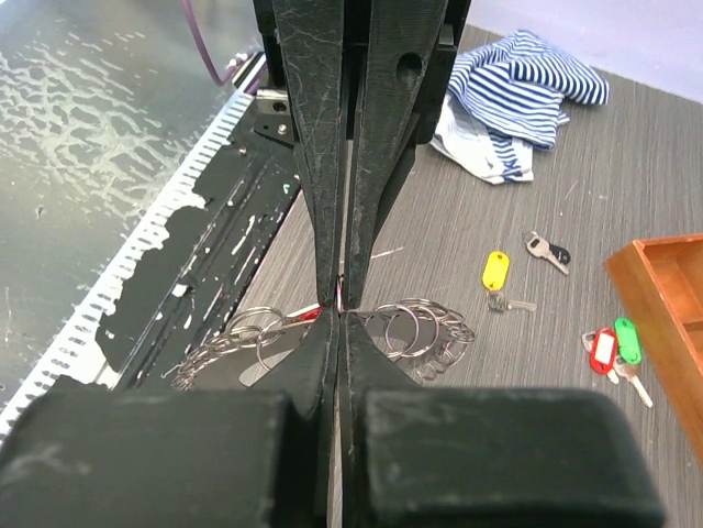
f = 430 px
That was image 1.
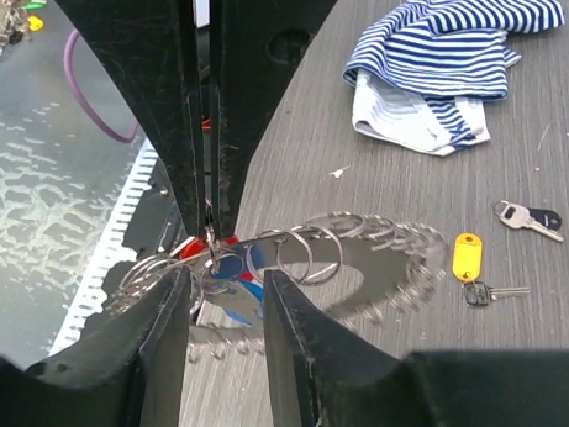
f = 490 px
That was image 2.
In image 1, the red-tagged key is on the right.
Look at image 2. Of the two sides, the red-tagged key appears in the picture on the left.
